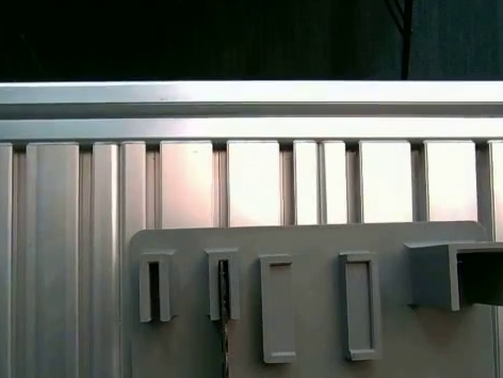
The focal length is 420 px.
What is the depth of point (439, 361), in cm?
24.2
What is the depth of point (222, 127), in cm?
25.1
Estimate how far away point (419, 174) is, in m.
0.257
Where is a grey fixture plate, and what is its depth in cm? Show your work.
Position in the image: (434, 366)
Opposite edges: (132, 367), (493, 357)
Apparent size = sqrt((493 - 132)^2 + (367 - 357)^2) = 361 px
True size ≈ 20.9 cm
Distance from the camera = focal length * true size / apparent size = 420 * 20.9 / 361 = 24.3 cm
